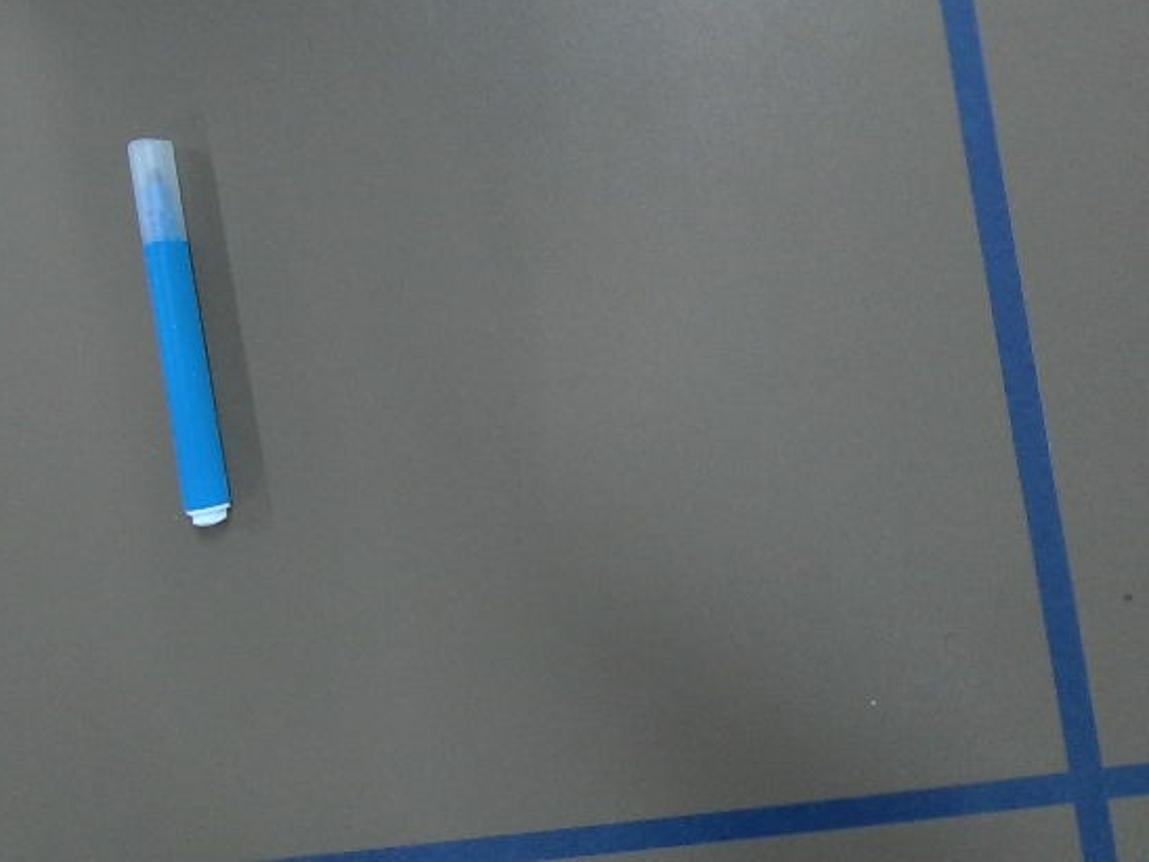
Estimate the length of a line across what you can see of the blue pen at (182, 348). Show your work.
Actual size: about 13.4 cm
Edge pixels: (149, 140), (210, 525)
Size in the image = sqrt((210 - 149)^2 + (525 - 140)^2) = 390 px
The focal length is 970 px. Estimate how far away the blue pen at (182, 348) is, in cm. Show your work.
Depth = focal length * actual size / size in the image = 970 * 13.4 / 390 = 33.3 cm
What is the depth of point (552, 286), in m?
0.325
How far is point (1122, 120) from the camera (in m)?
0.302
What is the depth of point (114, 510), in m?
0.345
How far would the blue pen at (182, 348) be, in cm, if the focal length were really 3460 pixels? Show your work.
Depth = focal length * actual size / size in the image = 3460 * 13.4 / 390 = 118.9 cm
